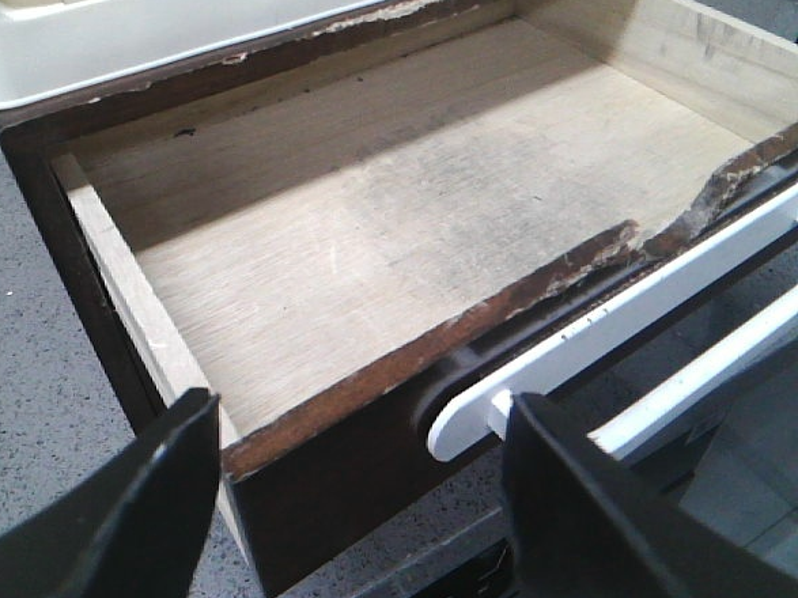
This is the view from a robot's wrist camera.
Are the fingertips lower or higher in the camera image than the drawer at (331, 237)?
In the camera image, the fingertips appear lower than the drawer at (331, 237).

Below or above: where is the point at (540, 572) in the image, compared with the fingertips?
The point at (540, 572) appears below the fingertips in the image.

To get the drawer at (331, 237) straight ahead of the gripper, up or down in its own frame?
To aim directly at the drawer at (331, 237), the end effector must shift, in its own frame, down.

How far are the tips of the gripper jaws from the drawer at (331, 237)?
From the end effector fingertips to the drawer it is 19.5 centimeters.

